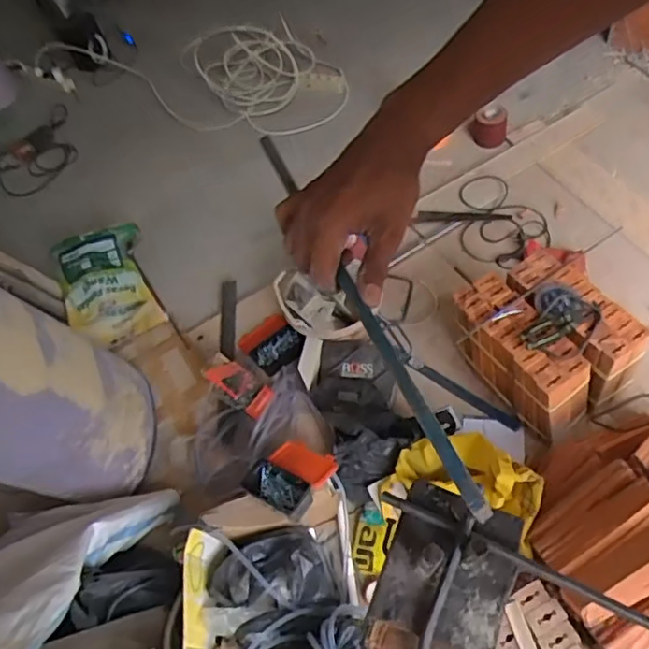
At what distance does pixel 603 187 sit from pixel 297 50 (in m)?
1.31

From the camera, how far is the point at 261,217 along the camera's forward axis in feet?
6.22

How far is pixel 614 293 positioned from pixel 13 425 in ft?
4.70

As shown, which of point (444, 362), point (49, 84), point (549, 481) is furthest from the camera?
point (49, 84)

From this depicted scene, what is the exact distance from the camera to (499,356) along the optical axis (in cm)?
127.6

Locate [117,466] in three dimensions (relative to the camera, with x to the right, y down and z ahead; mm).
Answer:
(-467, 325, 1402)

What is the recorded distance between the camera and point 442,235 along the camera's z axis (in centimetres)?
175.9

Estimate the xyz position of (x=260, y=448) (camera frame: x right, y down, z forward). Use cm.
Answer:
(-14.7, 29.5, 142.7)

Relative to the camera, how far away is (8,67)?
2.41 metres

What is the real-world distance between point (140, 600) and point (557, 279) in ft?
3.70

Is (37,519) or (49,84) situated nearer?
(37,519)

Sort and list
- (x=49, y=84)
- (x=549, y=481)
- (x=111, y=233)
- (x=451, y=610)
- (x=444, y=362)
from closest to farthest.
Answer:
1. (x=451, y=610)
2. (x=549, y=481)
3. (x=444, y=362)
4. (x=111, y=233)
5. (x=49, y=84)

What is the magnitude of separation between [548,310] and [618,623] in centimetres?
64.8

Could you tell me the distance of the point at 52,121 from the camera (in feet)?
7.66

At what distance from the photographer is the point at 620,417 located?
1.37 meters

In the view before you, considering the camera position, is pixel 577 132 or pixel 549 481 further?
pixel 577 132

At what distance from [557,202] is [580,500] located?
1028mm

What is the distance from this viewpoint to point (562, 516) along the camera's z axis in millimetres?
1068

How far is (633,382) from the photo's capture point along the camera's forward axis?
1.36 meters

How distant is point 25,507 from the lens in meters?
1.52

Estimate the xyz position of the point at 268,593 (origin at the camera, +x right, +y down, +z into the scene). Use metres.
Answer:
(-0.103, 0.518, 1.147)

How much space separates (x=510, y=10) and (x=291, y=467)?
102.5 cm
